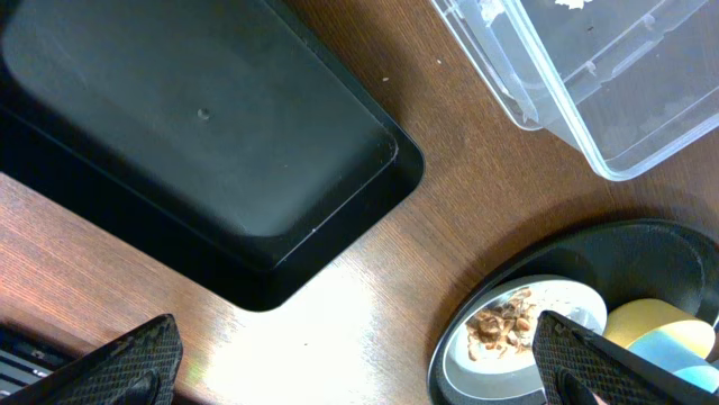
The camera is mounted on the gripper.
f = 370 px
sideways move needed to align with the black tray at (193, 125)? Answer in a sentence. The lateral offset of the black tray at (193, 125) from the gripper fingertips is 0.120m to the left.
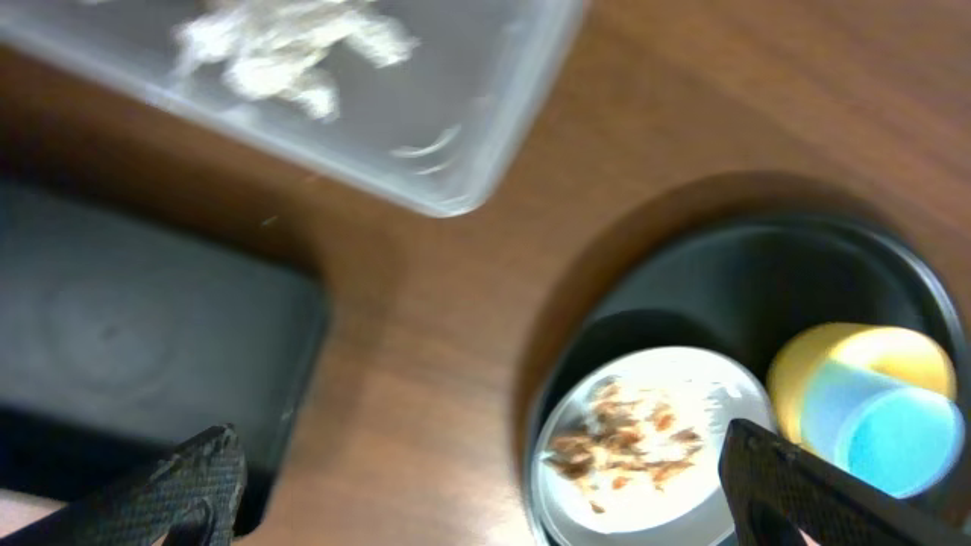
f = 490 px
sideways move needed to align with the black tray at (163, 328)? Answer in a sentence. The lateral offset of the black tray at (163, 328) from the gripper fingertips is 0.215m to the left.
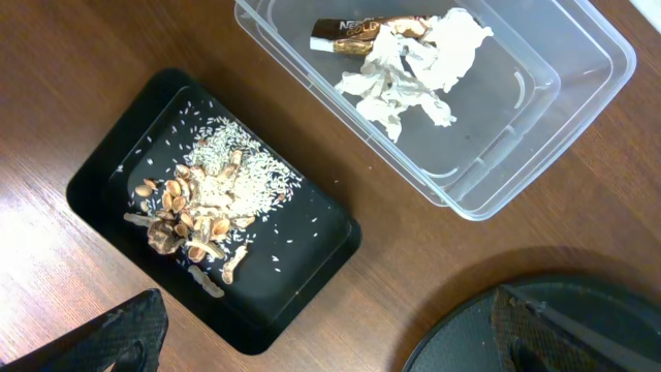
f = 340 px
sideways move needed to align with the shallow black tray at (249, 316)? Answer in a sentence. The lateral offset of the shallow black tray at (249, 316) from the gripper fingertips is 0.095m to the left.
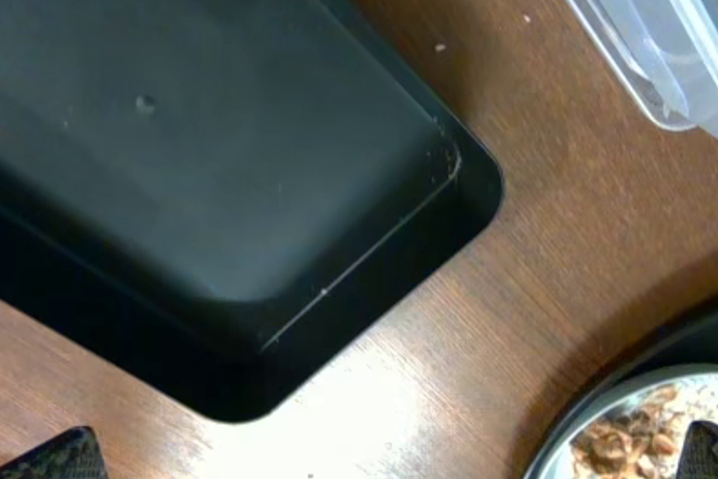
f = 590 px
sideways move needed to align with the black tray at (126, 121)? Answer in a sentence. The lateral offset of the black tray at (126, 121) from the gripper fingertips is 0.120m to the left.
